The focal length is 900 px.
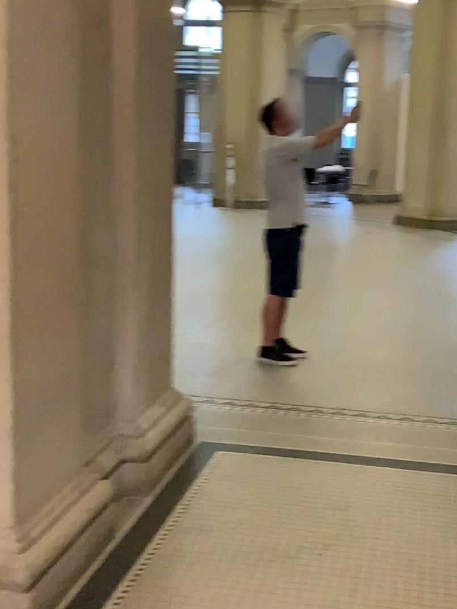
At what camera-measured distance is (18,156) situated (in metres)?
2.66

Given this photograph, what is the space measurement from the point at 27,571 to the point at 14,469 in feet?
1.00

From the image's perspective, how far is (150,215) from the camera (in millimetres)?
3957

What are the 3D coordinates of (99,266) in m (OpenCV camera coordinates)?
(-0.50, -0.15, 3.54)

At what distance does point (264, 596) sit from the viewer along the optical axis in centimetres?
296

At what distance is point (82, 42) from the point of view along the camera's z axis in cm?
327

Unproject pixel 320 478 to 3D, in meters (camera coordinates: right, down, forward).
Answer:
(0.40, 0.77, 3.99)

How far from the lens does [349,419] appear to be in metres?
4.75

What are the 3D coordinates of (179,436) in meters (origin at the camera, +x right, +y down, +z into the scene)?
(-0.22, 0.60, 4.16)

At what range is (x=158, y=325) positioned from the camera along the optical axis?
167 inches

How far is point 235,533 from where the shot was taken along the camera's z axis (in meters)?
3.44

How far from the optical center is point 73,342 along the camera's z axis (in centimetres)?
323

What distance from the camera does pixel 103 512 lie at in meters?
3.35
